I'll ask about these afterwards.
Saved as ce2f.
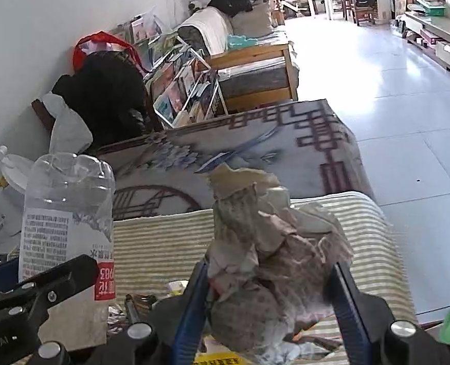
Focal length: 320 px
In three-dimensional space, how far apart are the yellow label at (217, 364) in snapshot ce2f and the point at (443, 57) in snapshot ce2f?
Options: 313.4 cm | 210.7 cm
313.4 cm
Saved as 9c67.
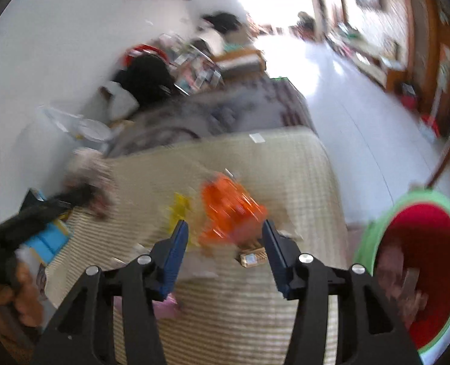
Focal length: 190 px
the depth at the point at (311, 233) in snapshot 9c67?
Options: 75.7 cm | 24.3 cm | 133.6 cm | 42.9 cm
24.3 cm
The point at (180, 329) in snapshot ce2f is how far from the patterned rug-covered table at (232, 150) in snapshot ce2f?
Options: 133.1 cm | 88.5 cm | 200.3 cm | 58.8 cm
58.8 cm
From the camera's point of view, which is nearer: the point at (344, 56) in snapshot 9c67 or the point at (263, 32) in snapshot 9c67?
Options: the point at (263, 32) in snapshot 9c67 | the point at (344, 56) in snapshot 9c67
the point at (344, 56) in snapshot 9c67
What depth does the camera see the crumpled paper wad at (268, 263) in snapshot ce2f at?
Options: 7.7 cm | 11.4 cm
11.4 cm
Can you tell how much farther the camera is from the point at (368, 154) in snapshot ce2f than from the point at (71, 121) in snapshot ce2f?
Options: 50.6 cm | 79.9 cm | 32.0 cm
79.9 cm
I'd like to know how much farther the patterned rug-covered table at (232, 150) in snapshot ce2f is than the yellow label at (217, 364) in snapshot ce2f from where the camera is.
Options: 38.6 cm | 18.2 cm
38.6 cm
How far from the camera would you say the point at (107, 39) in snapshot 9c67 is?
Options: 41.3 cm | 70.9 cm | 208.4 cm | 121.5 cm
70.9 cm
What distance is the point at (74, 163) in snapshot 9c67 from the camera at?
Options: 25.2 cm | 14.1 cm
14.1 cm
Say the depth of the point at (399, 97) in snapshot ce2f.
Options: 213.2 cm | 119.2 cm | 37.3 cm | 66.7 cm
213.2 cm
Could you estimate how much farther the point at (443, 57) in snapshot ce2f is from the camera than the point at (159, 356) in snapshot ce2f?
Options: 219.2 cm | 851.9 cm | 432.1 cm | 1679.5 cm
219.2 cm
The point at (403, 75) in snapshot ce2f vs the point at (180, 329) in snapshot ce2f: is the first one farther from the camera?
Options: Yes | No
Yes
